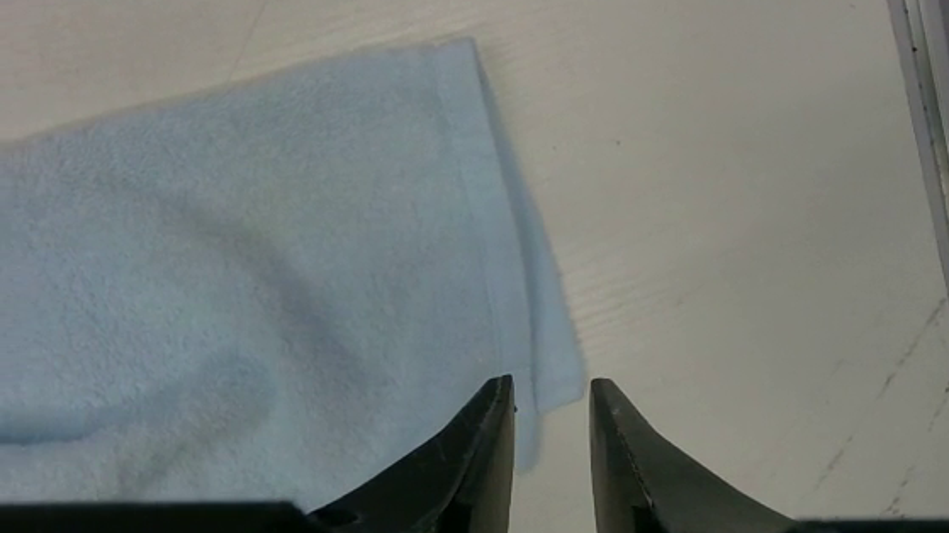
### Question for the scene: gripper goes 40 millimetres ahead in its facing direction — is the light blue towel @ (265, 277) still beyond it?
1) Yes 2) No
1) Yes

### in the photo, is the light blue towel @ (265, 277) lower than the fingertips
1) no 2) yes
1) no

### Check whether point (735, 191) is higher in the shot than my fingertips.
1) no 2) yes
2) yes

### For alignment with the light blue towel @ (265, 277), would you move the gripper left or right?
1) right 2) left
2) left

